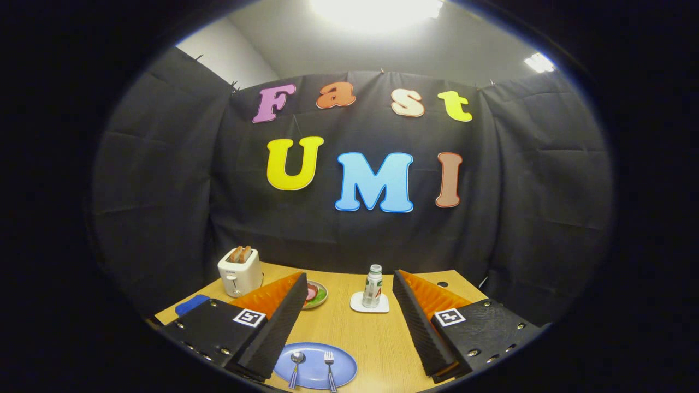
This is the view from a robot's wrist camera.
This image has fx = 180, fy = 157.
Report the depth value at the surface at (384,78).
~54.3 centimetres

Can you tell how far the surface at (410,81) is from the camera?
~53.6 centimetres

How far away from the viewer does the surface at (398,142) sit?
~55.9 centimetres

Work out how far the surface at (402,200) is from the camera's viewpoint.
~56.7 centimetres

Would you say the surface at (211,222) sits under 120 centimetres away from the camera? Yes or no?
yes

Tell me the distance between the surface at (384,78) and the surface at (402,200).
~57.1 centimetres

